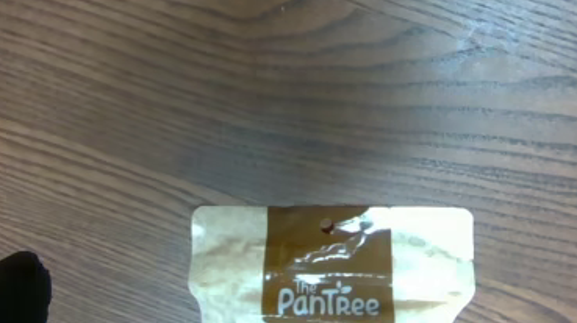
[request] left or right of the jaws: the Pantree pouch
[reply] right
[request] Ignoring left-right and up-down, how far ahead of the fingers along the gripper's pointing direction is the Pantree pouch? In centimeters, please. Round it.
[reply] Approx. 13 cm.
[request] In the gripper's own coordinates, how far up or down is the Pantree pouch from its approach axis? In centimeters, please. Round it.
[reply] It's 14 cm down.
